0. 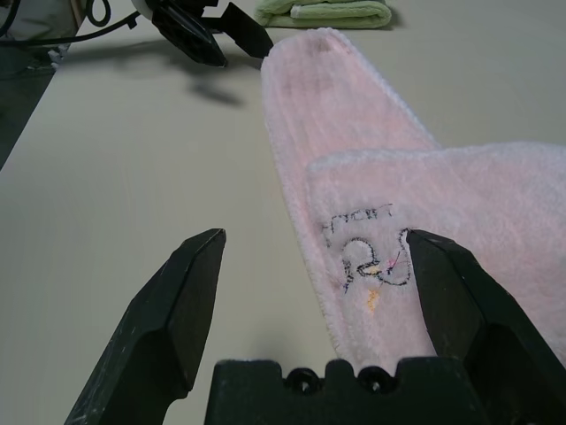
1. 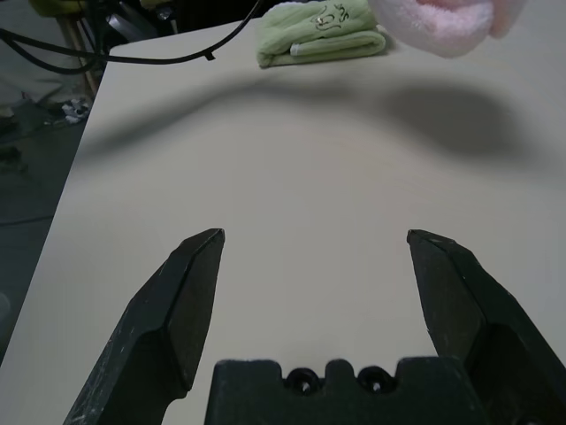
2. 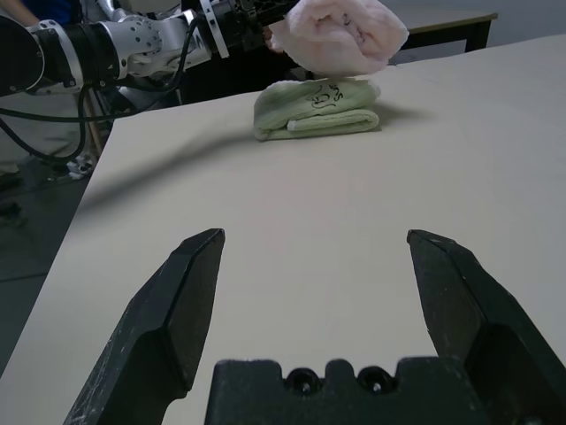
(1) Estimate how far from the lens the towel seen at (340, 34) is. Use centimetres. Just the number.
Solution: 42.5
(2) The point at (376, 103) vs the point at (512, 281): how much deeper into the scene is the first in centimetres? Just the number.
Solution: 33.4
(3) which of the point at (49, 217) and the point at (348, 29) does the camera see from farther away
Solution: point at (49, 217)
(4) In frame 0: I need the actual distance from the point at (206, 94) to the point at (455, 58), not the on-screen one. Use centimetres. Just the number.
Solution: 27.5
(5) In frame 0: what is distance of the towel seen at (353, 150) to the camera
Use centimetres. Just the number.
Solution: 22.8
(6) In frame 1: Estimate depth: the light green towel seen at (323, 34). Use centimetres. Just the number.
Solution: 46.0
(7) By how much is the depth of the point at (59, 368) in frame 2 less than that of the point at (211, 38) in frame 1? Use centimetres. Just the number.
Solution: 36.2
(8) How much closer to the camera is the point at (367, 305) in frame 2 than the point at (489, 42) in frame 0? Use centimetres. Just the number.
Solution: 18.8
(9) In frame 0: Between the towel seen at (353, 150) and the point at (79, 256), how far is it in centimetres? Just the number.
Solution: 17.3
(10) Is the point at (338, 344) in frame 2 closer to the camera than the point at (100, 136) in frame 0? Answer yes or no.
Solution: Yes
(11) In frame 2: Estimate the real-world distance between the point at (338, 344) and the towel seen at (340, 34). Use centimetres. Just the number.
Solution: 37.0
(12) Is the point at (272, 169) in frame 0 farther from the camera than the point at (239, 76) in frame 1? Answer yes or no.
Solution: No
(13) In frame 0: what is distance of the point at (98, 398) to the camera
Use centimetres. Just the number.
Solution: 6.3
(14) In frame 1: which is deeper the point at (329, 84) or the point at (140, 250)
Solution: point at (329, 84)
